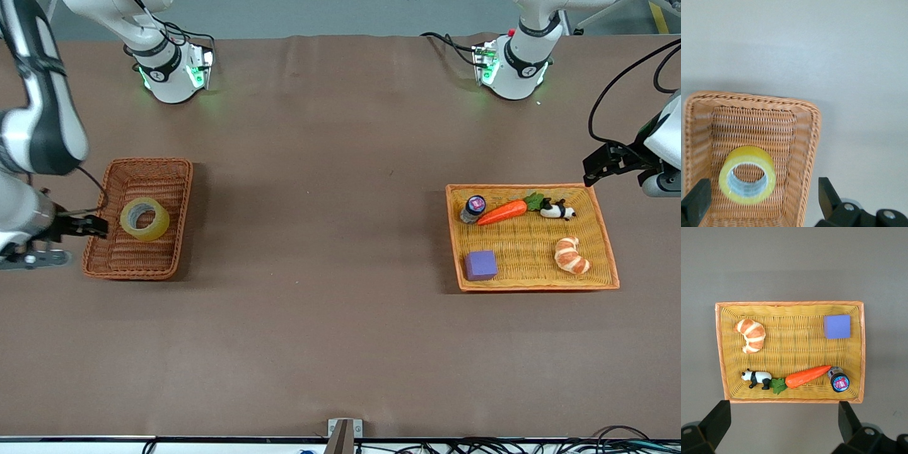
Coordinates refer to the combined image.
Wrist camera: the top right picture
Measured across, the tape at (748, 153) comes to 11 cm.
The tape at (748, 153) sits 36 cm from the camera.
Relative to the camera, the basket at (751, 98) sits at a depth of 32 cm.
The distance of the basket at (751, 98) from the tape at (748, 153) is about 12 cm.
